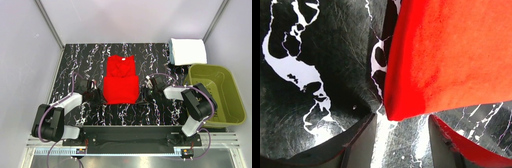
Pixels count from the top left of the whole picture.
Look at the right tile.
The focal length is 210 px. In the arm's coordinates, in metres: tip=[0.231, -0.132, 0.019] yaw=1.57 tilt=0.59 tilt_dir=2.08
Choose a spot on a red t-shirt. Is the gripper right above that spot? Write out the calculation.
Red t-shirt: at (477, 32)
Where the gripper would land: (400, 119)
Error right in the picture ≈ 0.058 m
Error up in the picture ≈ 0.055 m
Picture right, in the arm's axes = (cos(yaw), sin(yaw)) = (cos(1.57), sin(1.57)) = (0.001, 1.000)
Picture up, in the arm's axes = (-sin(yaw), cos(yaw)) = (-1.000, 0.001)
Move = error right × picture right + error up × picture up = 0.058 × (0.001, 1.000) + 0.055 × (-1.000, 0.001) = (-0.055, 0.058) m
Target = tip + move = (0.231, -0.132) + (-0.055, 0.058) = (0.176, -0.074) m
Length of the move = √((-0.055)² + 0.058²) = 0.080 m
Lined up (within 0.02 m)? 0.080 ≥ 0.02, so no
